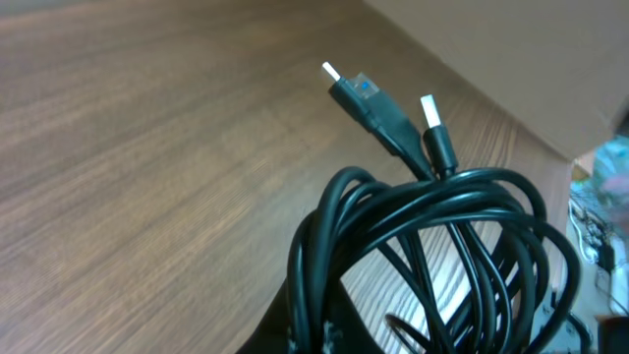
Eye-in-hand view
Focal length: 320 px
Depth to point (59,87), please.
It's about 36.4cm away.
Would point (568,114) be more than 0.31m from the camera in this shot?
yes
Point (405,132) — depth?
12.0cm.
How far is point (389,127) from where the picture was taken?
12.0cm, roughly.
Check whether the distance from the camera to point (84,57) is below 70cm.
yes
